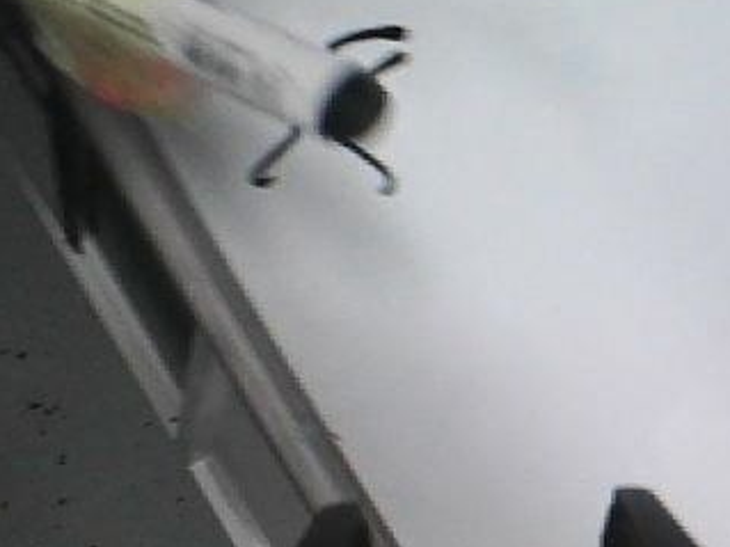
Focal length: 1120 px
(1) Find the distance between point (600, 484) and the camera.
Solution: 12.0 inches
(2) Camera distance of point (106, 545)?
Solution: 44.3 inches
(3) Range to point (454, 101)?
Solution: 12.6 inches
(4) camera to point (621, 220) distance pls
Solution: 11.6 inches
